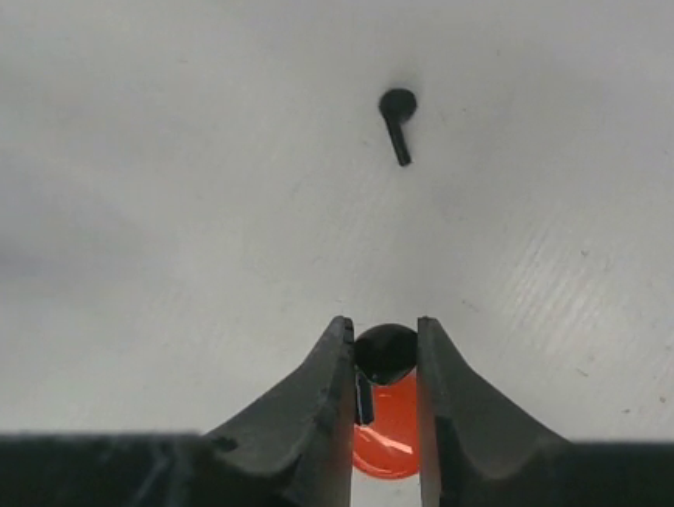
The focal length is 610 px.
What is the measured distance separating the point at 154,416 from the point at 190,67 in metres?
0.167

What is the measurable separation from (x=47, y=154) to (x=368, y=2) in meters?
0.166

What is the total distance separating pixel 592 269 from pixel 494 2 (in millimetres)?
123

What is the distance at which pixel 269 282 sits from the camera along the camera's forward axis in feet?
0.935

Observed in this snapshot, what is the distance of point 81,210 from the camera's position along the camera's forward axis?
29.8 cm

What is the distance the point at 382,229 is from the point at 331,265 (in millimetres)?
29

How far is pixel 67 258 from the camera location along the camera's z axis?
30.2cm

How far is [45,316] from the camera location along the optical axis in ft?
1.009

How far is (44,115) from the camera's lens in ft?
0.968

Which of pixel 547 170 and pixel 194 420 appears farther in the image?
pixel 194 420

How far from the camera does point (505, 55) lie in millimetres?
255

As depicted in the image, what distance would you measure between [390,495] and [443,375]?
0.683 feet

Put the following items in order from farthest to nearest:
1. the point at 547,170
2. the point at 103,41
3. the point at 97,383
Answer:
1. the point at 97,383
2. the point at 103,41
3. the point at 547,170

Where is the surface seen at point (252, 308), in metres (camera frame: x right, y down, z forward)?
(-0.039, 0.026, 0.288)

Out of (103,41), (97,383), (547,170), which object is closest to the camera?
(547,170)

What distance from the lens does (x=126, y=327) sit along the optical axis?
30.1 cm

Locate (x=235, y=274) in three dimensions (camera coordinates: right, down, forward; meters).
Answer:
(-0.047, 0.010, 0.288)

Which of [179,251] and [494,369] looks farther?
[179,251]

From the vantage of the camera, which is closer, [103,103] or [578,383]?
[578,383]

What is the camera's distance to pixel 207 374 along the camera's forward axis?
29.6 cm

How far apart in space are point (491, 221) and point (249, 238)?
0.364 ft

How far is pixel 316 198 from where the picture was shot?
0.908 feet

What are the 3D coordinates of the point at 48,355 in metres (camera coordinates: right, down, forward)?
(-0.141, 0.050, 0.310)
